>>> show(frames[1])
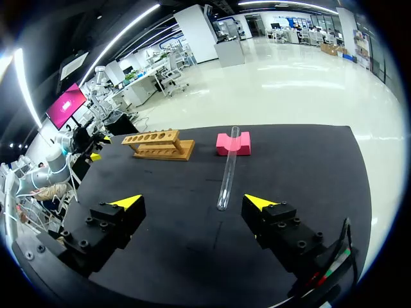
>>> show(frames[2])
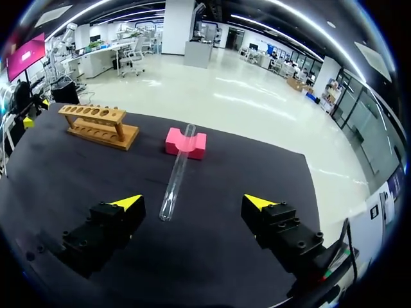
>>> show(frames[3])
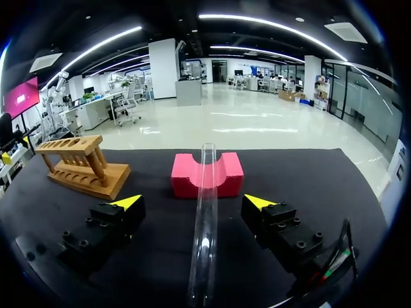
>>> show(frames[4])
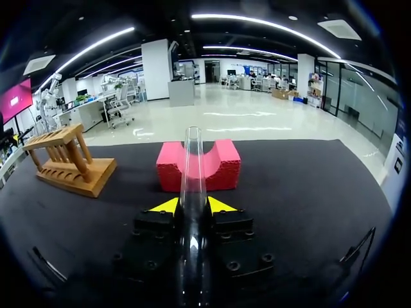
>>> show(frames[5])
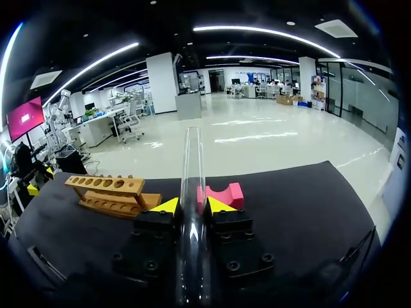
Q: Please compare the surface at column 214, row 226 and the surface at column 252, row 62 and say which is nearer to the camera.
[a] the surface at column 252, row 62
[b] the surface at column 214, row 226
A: [b] the surface at column 214, row 226
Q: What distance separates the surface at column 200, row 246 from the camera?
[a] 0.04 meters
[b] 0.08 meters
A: [b] 0.08 meters
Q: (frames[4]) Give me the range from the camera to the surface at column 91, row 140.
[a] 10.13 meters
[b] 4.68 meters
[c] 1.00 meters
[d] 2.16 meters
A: [d] 2.16 meters
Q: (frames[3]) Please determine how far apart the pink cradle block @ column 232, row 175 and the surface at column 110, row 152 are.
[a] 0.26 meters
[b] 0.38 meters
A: [a] 0.26 meters
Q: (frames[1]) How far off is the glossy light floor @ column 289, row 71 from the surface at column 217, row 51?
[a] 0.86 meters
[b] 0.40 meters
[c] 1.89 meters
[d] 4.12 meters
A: [c] 1.89 meters
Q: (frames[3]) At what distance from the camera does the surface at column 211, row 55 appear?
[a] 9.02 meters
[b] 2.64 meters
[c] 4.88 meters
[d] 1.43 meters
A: [c] 4.88 meters
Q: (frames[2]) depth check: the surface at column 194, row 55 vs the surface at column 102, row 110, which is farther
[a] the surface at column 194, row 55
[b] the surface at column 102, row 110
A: [a] the surface at column 194, row 55
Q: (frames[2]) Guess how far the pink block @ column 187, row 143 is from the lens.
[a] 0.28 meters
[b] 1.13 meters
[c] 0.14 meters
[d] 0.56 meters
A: [a] 0.28 meters
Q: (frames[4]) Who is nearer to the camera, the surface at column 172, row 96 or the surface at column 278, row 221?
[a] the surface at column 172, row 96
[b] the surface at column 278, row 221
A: [b] the surface at column 278, row 221
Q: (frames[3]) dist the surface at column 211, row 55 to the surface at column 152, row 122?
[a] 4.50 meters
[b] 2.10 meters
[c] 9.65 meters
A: [a] 4.50 meters
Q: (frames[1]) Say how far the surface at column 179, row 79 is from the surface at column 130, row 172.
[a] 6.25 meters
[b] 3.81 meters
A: [b] 3.81 meters
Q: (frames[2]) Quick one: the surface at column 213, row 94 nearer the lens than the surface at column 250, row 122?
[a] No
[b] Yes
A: [a] No
